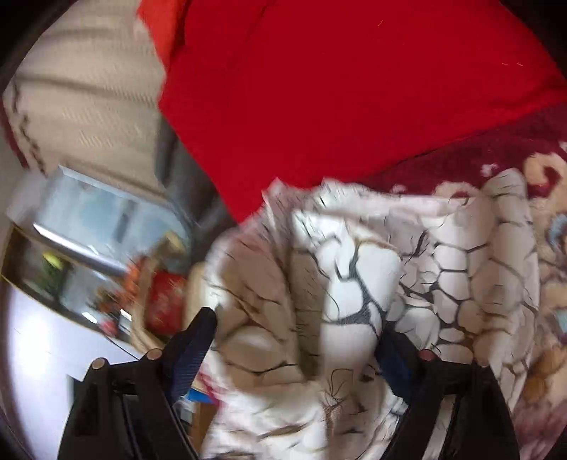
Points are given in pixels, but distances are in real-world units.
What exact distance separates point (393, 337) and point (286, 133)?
35.3 centimetres

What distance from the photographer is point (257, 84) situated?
30.9 cm

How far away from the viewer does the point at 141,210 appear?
1.164m

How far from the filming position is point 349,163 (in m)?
0.302

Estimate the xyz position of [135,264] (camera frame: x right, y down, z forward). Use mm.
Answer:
(-706, 72, 843)

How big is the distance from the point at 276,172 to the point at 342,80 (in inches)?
8.46

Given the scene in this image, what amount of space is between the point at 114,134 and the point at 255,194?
967 millimetres

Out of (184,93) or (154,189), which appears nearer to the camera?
(184,93)

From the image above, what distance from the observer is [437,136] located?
195 millimetres

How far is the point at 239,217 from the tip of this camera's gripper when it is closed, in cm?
47.0

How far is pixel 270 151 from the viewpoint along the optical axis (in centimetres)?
38.3

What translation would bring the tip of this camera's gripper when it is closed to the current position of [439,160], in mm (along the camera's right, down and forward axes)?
(174, -138, 63)

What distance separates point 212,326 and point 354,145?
29.3 cm

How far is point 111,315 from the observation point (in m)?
1.178

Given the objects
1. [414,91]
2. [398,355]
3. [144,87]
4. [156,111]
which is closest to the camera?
[398,355]

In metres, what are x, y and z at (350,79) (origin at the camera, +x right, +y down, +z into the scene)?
(0.086, -0.229, 0.220)

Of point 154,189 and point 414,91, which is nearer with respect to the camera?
point 414,91

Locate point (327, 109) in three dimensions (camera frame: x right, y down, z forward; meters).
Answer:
(0.059, -0.205, 0.270)

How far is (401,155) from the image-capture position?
9.63 inches

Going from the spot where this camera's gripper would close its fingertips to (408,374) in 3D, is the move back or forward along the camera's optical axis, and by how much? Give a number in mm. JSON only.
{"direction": "back", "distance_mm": 66}

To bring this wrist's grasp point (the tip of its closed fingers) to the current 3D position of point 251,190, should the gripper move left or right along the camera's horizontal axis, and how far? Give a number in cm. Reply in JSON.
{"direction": "left", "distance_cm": 8.1}

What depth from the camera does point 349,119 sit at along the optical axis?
0.260 meters

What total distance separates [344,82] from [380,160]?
0.123 meters

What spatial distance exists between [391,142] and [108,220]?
1.487 metres

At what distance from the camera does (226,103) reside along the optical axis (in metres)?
0.374

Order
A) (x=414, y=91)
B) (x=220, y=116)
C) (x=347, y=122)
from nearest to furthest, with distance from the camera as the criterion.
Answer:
1. (x=414, y=91)
2. (x=347, y=122)
3. (x=220, y=116)

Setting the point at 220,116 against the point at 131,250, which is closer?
the point at 220,116
